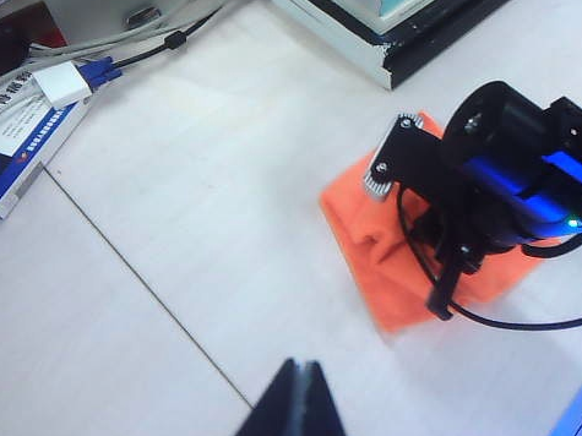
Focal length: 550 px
1. I need the approach-axis distance from the fingertips to the woven orange fabric at x=390, y=279.
approx. 30.2cm
2. In which direction and by how much should the end effector translate sideways to align with the woven orange fabric at x=390, y=279?
3.6cm right
